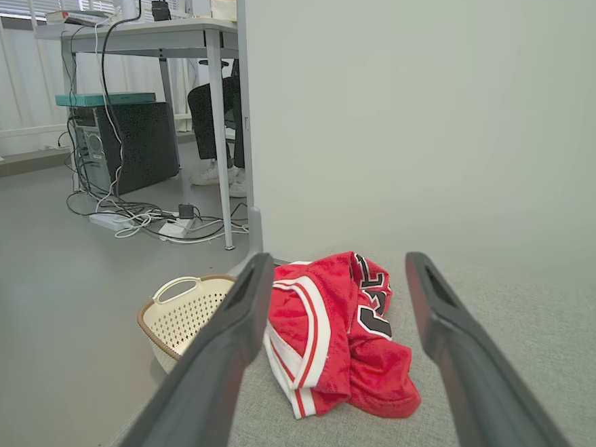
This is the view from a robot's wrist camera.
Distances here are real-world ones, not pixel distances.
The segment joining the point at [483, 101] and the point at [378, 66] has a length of 24.7 cm.
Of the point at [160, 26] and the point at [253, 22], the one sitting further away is the point at [160, 26].
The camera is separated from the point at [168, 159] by 224.7 cm.
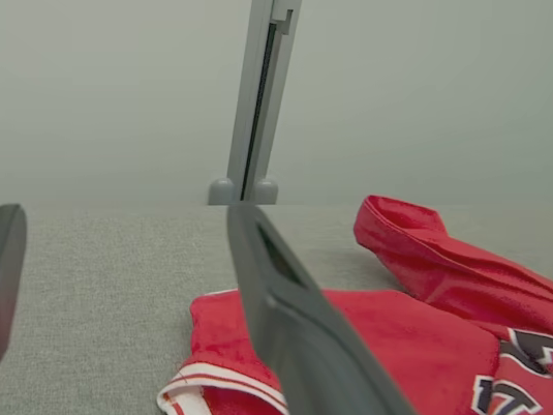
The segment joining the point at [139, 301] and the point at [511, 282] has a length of 22.5 cm.
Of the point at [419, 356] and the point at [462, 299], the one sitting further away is the point at [462, 299].
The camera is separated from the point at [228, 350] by 28.1 cm.
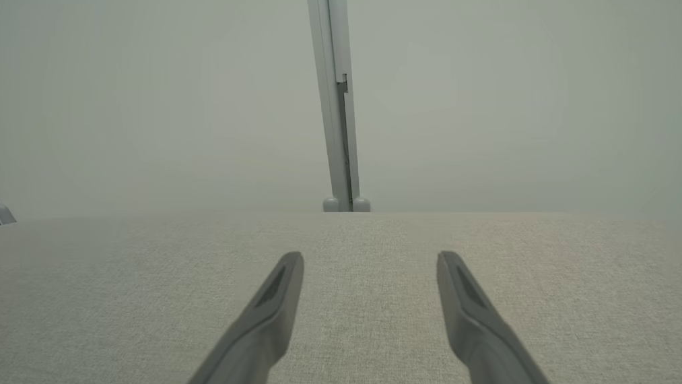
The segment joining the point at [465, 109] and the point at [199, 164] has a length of 60.6 cm.
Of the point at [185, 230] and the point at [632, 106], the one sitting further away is the point at [632, 106].
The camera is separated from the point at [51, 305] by 30.8 cm.
